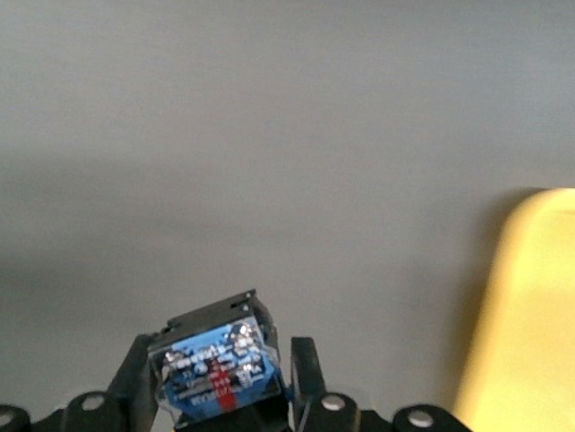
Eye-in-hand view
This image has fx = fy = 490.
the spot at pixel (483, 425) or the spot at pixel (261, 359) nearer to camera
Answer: the spot at pixel (261, 359)
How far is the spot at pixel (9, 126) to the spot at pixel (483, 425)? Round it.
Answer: 17 inches
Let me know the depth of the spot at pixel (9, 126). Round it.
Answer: 14 inches
